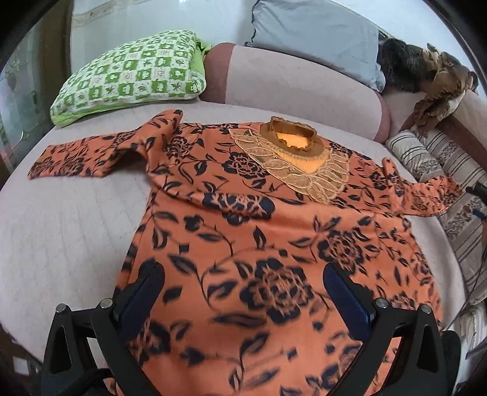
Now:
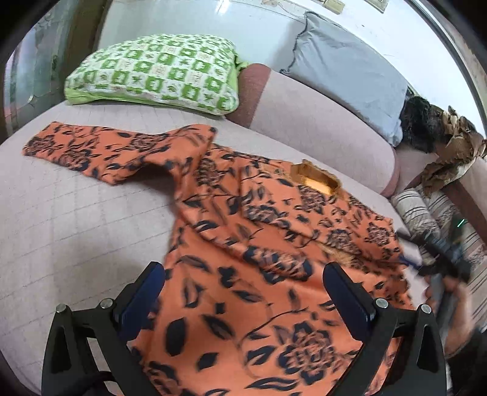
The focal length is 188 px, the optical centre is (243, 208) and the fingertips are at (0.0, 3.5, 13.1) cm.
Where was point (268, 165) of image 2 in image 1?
[237, 129]
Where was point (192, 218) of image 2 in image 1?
[161, 183]
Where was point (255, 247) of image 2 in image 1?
[212, 194]
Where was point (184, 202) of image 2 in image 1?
[152, 172]
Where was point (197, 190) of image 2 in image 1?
[165, 161]
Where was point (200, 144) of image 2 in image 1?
[163, 126]
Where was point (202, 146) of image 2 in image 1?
[166, 126]
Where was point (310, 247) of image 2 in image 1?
[280, 191]
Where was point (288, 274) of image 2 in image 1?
[249, 213]
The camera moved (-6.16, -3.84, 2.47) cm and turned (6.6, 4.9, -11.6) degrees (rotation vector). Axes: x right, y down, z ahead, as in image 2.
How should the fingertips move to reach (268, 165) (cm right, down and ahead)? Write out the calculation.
Same point in image 1: (237, 129)
Lens distortion: small
Corrected for the turn = (237, 129) rotated by (-6.6, -4.9, 11.6) degrees = (235, 152)
Disparity in x = 235 − 268 = -33 px
Pixels from centre = 235 − 243 = -8 px
Depth = (focal length × move right − pixels from centre × move ahead) ÷ disparity = (188 × (-6.16) − (-8) × 2.47) ÷ (-33) = (-1158.08 − (-19.76)) ÷ (-33) = -1138.32 ÷ (-33) = 34.5 cm
Right of the camera ≈ 4.7 cm
Down from the camera ≈ -8.1 cm
Offset = (right, down, depth) − fingertips = (4.7, -8.1, 34.5) − (0.0, 3.5, 13.1) = (4.7, -11.6, 21.4) cm
Would closing now pinch that exact spot? no
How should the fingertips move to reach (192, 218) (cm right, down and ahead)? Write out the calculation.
Same point in image 1: (161, 183)
Lens distortion: too large to triangulate
Depth by eye ≈ 18.2 cm
Right of the camera ≈ -5.1 cm
Down from the camera ≈ 1.0 cm
Offset = (right, down, depth) − fingertips = (-5.1, 1.0, 18.2) − (0.0, 3.5, 13.1) = (-5.1, -2.5, 5.1) cm
Would closing now pinch that exact spot? no
